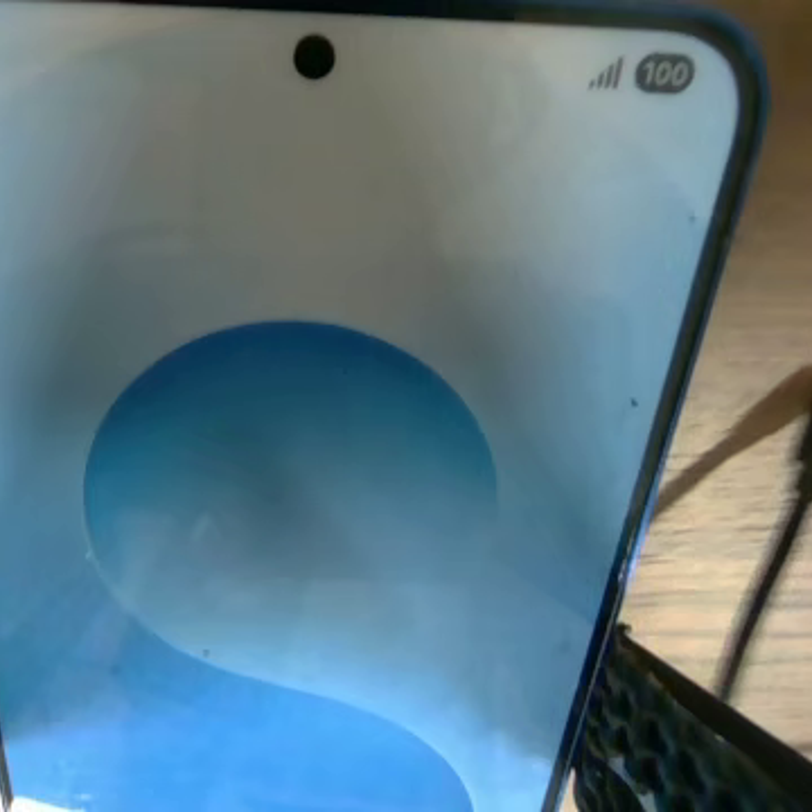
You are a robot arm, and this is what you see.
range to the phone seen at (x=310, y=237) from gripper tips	5.7 cm.
